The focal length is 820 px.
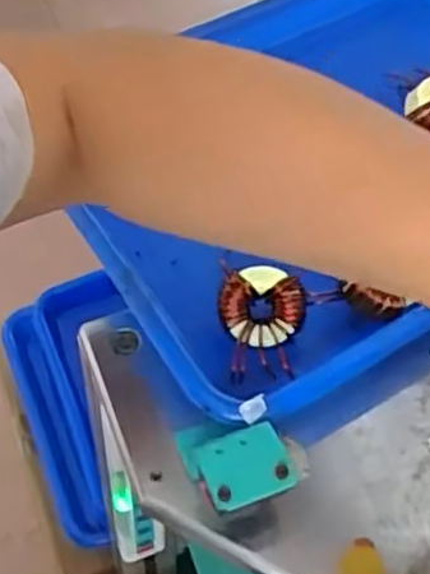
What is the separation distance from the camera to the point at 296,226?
11.39 inches

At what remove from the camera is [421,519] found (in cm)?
37.4

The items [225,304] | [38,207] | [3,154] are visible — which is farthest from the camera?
[225,304]

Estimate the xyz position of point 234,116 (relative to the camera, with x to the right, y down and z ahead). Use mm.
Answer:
(7, -63, 297)

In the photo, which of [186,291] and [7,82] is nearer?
[7,82]

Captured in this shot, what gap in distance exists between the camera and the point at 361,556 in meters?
0.354

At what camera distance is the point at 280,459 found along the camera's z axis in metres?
0.352

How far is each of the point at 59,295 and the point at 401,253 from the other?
61.8 centimetres

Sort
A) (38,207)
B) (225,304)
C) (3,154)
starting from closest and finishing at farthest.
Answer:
(3,154) < (38,207) < (225,304)

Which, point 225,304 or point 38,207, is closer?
point 38,207

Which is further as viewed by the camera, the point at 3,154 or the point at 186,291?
the point at 186,291

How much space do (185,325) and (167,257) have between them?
44mm

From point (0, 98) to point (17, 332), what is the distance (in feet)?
1.866

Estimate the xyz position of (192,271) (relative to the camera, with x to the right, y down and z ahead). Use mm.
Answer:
(-13, -9, 442)

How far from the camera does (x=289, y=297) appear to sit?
40.7 cm

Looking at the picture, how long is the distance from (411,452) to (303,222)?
15.6 centimetres

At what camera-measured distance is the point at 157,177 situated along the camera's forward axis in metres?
0.317

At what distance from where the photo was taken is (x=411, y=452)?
1.291 ft

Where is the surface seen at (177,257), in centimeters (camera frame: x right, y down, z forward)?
(-2.1, -1.7, 44.9)

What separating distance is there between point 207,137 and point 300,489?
181mm

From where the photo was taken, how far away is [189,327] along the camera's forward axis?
0.426 m

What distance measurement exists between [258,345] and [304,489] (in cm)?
6.9

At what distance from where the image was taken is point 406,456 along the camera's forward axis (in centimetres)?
39.3
